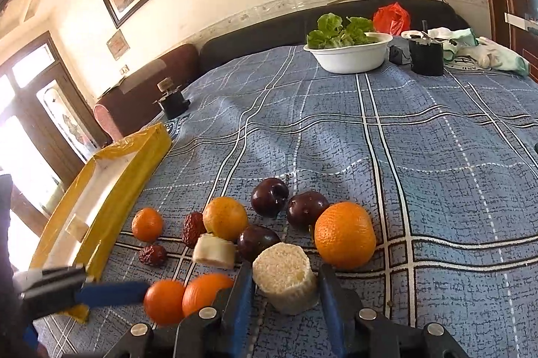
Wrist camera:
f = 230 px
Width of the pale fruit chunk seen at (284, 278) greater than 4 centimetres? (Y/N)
N
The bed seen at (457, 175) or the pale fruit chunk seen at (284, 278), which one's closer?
the pale fruit chunk
